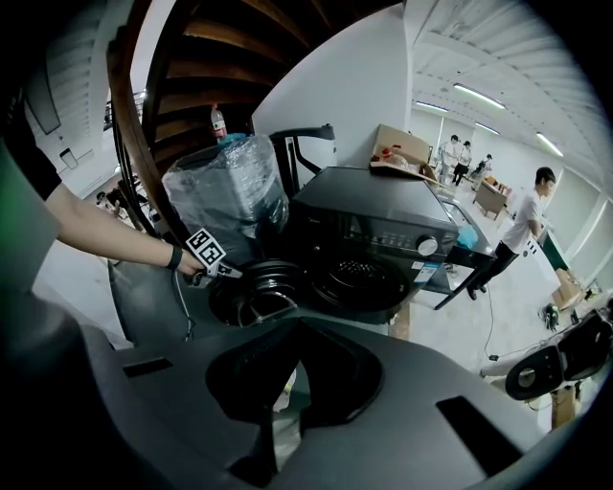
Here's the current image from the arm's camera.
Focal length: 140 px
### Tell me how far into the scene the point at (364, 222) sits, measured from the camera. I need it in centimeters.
42.1 centimeters

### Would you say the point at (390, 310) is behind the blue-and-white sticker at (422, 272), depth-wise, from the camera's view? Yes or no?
yes

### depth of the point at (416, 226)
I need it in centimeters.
36.1 centimeters

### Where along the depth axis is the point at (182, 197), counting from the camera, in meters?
0.663 meters

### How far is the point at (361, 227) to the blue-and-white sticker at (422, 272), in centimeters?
30.6 centimeters

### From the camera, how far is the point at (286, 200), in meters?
1.063 meters

